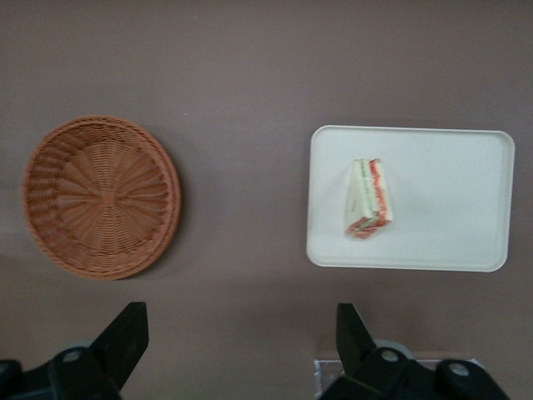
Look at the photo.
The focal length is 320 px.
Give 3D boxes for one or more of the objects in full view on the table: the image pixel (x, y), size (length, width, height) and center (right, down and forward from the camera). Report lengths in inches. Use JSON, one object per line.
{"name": "brown wicker basket", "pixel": [102, 197], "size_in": [11.2, 11.1, 2.2], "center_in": [-11.6, -0.1, 23.5]}

